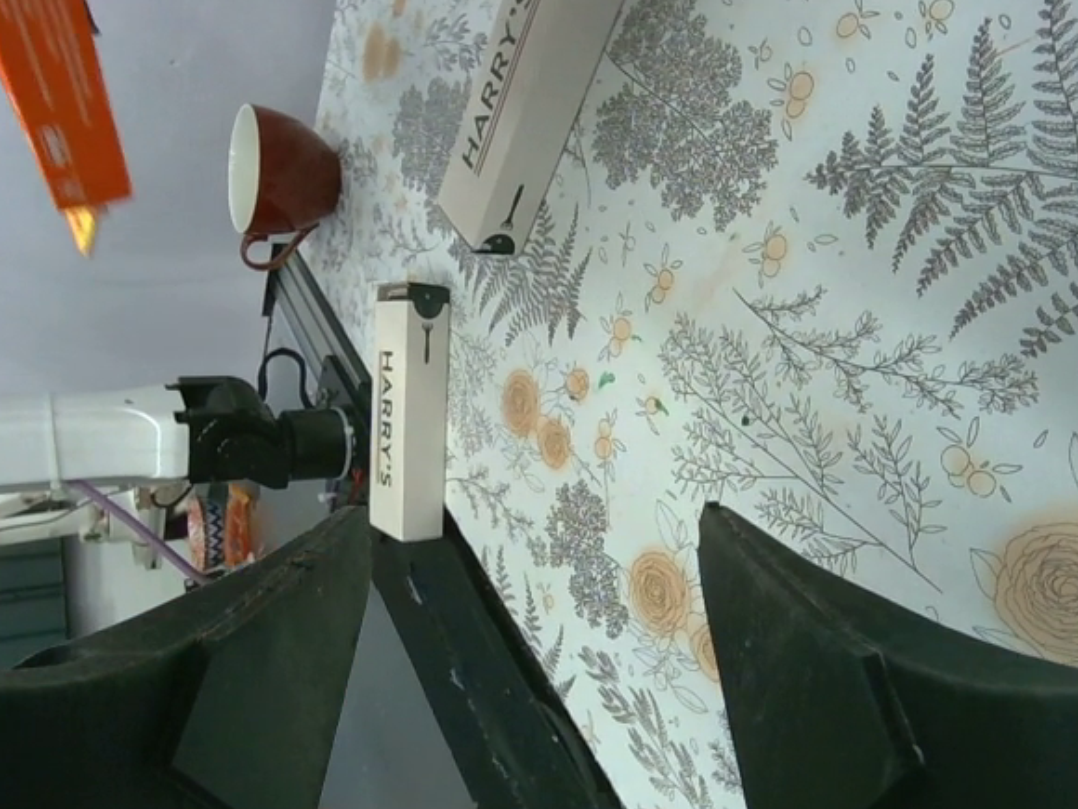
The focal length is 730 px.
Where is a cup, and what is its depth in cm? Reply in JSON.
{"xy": [283, 170], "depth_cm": 62.7}
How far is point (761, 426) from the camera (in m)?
0.294
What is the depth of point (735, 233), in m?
0.302
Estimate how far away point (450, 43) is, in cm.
49.6
